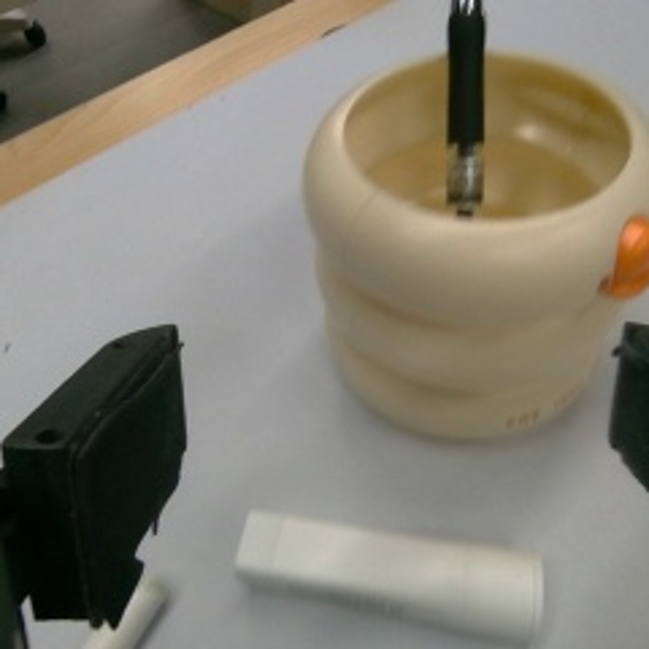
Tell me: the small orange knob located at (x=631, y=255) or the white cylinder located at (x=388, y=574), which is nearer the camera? The small orange knob, it seems.
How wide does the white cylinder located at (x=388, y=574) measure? It's about 2.2 centimeters across.
